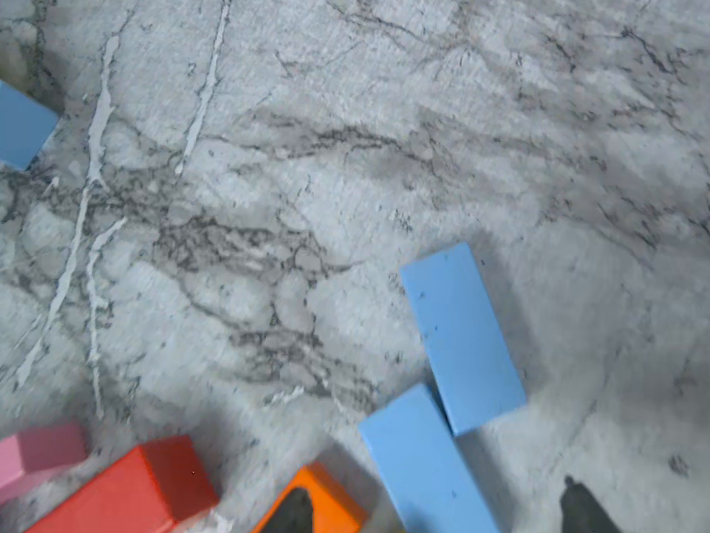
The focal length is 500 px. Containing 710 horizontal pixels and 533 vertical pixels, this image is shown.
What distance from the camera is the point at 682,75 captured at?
0.195 metres

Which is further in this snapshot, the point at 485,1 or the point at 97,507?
the point at 485,1

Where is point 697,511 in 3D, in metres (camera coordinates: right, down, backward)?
(0.123, 0.082, -0.165)

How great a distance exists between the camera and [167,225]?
241mm

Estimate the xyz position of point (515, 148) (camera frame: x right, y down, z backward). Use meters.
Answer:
(0.071, -0.049, -0.208)

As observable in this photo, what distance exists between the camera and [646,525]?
16.9 cm

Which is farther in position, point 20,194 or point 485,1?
point 20,194

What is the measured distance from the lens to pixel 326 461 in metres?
0.203

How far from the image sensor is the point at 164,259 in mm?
237

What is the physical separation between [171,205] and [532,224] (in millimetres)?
162

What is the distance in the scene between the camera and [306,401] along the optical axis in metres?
0.210

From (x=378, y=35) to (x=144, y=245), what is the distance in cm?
14.0

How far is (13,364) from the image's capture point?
0.801 ft

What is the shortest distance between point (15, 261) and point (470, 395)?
21.3cm

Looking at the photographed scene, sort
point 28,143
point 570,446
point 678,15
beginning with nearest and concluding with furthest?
point 570,446, point 678,15, point 28,143

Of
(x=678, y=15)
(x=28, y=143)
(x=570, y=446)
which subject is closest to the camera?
(x=570, y=446)

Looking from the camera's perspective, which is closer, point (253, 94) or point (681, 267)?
point (681, 267)

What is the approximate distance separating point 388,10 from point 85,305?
0.614 feet

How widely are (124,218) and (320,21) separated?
12.6cm

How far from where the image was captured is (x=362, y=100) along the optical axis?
0.230 m

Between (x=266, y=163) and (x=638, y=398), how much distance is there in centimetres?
18.3

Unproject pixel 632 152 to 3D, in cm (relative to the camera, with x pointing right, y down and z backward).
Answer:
(12.0, -4.6, -19.5)

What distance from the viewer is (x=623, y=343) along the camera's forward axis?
0.596ft
